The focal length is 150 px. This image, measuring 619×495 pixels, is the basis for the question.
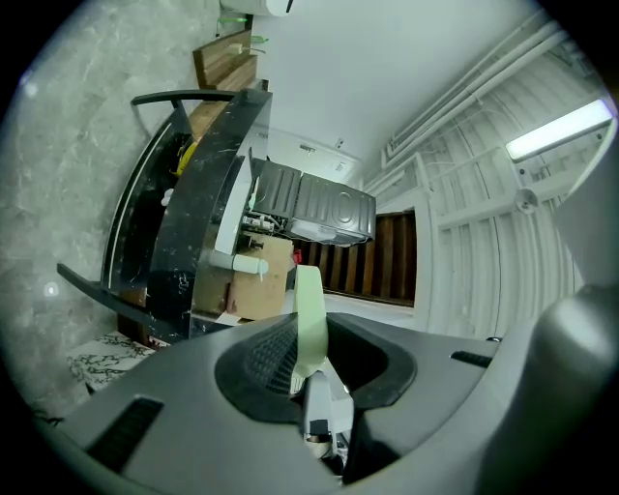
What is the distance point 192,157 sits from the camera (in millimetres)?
361

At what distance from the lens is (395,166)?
217.0 cm

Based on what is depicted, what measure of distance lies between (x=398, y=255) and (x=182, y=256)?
7.447ft

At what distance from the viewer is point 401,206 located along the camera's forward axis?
1.960 metres

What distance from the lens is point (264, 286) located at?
2.774 feet

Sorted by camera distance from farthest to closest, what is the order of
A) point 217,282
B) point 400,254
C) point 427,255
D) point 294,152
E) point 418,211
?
point 294,152, point 400,254, point 418,211, point 427,255, point 217,282

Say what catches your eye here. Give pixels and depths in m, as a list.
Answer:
- black counter (203, 203): 0.356 m

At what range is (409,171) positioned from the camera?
1948mm

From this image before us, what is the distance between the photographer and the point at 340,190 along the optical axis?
4.695ft

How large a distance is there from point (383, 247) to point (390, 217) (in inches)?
20.25

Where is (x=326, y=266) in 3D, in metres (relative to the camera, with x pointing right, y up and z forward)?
(0.287, -0.417, 2.741)

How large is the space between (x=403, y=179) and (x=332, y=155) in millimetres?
1557

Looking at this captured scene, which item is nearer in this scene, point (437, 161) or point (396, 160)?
point (437, 161)

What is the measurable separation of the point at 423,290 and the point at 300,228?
61.56 inches

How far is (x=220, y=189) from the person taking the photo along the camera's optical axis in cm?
37.6

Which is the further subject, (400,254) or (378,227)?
(378,227)

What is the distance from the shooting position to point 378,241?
7.192 feet

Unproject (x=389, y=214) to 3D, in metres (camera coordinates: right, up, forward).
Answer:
(1.197, 0.467, 2.067)
